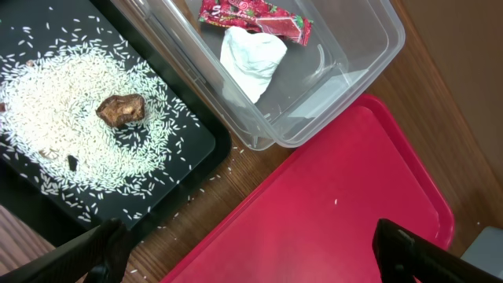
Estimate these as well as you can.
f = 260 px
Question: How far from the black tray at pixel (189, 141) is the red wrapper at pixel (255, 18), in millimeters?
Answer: 164 millimeters or so.

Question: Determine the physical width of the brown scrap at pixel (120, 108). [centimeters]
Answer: Roughly 3.1 centimeters.

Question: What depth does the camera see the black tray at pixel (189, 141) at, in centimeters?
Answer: It's 29.4 centimeters away.

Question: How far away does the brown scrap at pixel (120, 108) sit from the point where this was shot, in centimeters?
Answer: It's 25.2 centimeters away.

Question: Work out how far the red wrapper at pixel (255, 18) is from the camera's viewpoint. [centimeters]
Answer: Approximately 29.9 centimeters.

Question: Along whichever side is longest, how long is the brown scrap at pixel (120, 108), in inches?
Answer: Looks like 1.8 inches.

